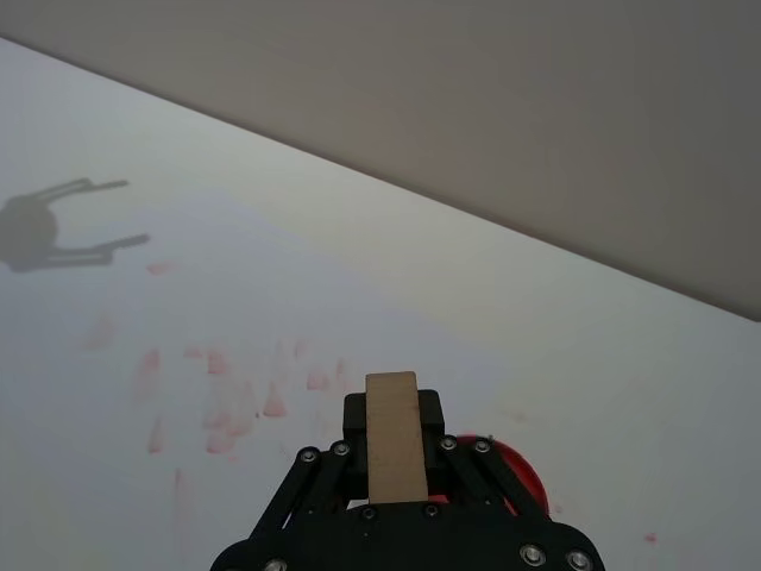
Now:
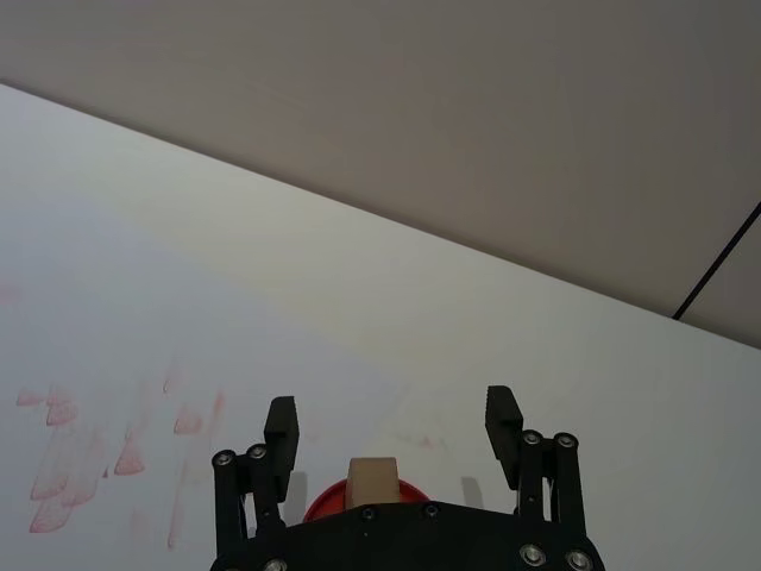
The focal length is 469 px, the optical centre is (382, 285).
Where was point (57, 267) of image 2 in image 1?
[206, 248]
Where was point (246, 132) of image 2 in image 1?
[356, 137]
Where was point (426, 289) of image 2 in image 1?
[520, 284]
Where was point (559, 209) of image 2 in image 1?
[653, 215]
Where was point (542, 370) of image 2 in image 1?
[630, 364]
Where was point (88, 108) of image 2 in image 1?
[218, 115]
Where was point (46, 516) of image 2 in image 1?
[216, 441]
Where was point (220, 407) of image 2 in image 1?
[343, 371]
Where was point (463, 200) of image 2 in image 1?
[557, 203]
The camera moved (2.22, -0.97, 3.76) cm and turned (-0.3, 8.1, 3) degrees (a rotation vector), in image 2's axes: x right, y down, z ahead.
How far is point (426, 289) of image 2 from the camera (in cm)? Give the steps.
In image 1: (520, 284)
Lens distortion: small
Without the rotation = (520, 284) rotated by (0.3, -8.1, -3) degrees = (450, 276)
Disparity in x = 450 - 426 = 24 px
Pixels from centre = 450 - 382 = 68 px
Depth = (focal length * move right - pixels from centre * move ahead) / disparity = (469 * 2.22 - 68 * 3.76) / 24 = (1041.18 - 255.68) / 24 = 785.5 / 24 = 32.7 cm
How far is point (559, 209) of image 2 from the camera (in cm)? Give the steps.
In image 1: (653, 215)
Lens distortion: small
Without the rotation = (653, 215) rotated by (0.3, -8.1, -3) degrees = (567, 206)
Disparity in x = 567 - 559 = 8 px, too small to triangulate
Estimated depth ~ 33.4 cm
